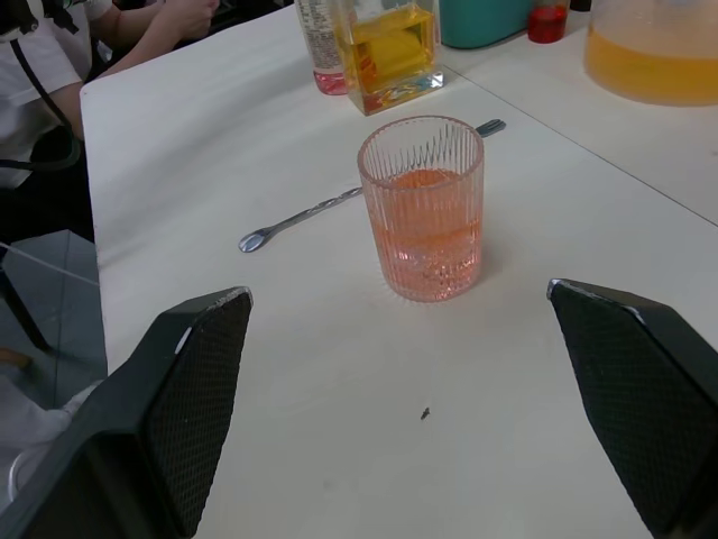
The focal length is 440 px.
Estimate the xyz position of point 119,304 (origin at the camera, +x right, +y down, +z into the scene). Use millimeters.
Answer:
(-184, 31, 335)

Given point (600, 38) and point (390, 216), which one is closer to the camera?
point (390, 216)

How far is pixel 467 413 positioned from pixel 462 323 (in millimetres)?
58

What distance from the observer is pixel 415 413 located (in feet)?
0.799

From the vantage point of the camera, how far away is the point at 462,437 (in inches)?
9.08

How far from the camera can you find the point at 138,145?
48.8 cm

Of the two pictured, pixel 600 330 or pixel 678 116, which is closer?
pixel 600 330

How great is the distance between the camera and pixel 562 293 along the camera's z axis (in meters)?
0.099

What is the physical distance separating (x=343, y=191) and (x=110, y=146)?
0.998 ft

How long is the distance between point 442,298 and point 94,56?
1.128 metres

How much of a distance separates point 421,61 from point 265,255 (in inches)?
9.95

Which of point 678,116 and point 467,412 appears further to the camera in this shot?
point 678,116

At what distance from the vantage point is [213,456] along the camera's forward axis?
3.04 inches

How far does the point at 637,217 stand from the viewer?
12.03 inches

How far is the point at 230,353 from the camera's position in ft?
0.288

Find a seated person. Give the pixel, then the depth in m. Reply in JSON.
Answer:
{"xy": [44, 56], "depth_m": 0.792}

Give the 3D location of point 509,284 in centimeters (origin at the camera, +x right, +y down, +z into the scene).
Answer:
(9.8, 1.3, 28.9)

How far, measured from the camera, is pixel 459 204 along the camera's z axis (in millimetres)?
237
